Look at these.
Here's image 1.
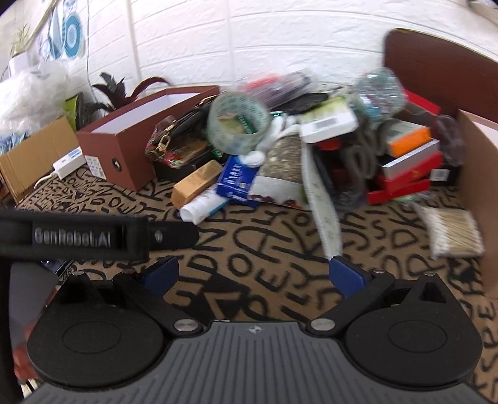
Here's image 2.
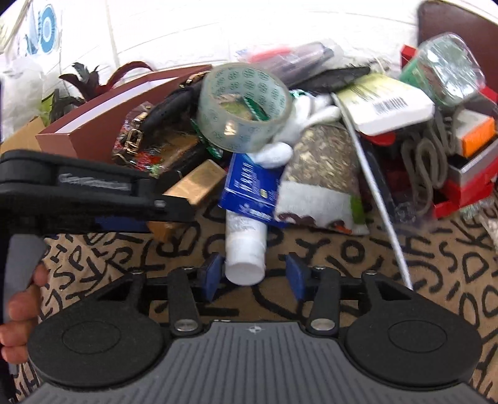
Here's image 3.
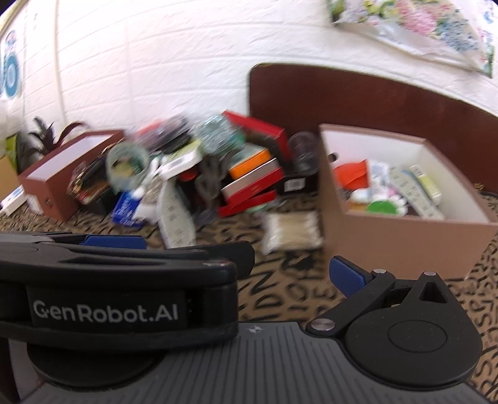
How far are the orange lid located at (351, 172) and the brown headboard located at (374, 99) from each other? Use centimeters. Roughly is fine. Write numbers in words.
Eighteen centimetres.

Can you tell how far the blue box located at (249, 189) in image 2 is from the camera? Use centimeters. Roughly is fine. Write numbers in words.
Twenty centimetres.

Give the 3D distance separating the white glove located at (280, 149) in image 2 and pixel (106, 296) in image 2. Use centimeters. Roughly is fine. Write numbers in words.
Eighteen centimetres.

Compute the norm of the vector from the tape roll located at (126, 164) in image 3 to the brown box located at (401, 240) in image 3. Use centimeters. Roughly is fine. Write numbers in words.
Fifty centimetres.

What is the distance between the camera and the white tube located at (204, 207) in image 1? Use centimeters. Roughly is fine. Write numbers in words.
Twenty-eight centimetres.

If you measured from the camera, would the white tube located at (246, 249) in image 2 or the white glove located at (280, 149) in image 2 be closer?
The white tube.

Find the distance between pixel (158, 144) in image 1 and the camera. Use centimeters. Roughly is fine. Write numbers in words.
Thirty-one centimetres.

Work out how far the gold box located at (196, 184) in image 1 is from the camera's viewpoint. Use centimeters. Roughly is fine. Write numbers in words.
Twenty-nine centimetres.

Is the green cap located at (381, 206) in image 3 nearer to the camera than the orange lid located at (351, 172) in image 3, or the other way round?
The green cap.

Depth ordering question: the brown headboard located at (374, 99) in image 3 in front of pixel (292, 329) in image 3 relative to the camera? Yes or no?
No.

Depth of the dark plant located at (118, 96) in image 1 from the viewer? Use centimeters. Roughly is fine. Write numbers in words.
Forty-nine centimetres.

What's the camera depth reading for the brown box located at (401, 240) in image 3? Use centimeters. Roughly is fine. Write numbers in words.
Twenty-three centimetres.

